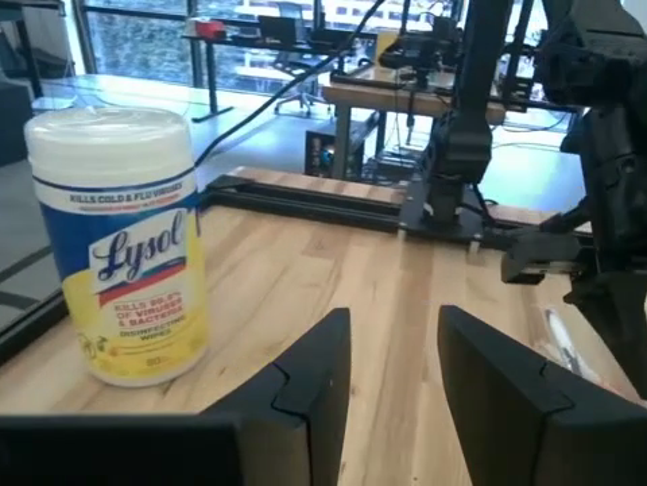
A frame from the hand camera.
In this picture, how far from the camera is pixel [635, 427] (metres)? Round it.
0.04 meters.
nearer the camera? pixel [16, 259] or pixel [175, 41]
Pixel [16, 259].
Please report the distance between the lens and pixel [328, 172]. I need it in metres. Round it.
2.34 meters.
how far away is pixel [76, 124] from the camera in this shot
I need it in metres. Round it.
0.30 meters.
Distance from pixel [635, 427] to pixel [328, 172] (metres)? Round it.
2.33 meters.
